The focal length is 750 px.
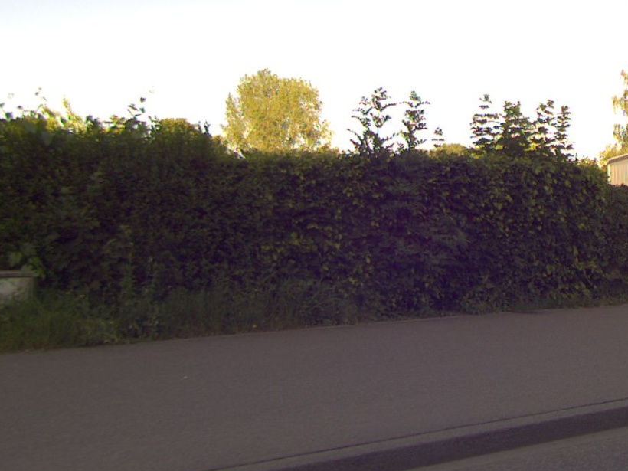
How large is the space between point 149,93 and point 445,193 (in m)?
3.97

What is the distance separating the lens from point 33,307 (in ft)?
26.7

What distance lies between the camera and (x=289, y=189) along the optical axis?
357 inches

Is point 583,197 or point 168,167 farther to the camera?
point 583,197

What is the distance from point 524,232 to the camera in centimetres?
997

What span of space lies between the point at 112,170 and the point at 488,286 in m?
4.89

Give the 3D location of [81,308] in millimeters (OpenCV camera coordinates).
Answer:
(-2331, 703, 8208)

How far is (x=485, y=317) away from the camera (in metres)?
9.03

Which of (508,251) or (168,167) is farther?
(508,251)

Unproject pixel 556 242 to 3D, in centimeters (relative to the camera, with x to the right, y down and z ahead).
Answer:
(341, 10, 1027)

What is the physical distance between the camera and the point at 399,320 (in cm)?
900

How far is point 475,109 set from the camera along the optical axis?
35.1ft

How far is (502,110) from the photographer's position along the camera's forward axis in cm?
1123

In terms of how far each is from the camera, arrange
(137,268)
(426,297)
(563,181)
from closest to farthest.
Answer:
(137,268)
(426,297)
(563,181)

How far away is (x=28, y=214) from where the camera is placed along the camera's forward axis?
8599 mm

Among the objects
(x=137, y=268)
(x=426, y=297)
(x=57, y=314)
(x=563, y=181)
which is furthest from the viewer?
(x=563, y=181)

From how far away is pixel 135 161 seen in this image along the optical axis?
876 centimetres

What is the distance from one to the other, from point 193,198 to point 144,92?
1.92m

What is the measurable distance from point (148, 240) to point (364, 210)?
253 centimetres

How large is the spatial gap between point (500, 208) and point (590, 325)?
214 centimetres

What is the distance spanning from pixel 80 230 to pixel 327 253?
8.95 ft

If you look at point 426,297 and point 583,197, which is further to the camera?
point 583,197

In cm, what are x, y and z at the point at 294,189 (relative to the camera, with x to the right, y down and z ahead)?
(-21, -53, 908)
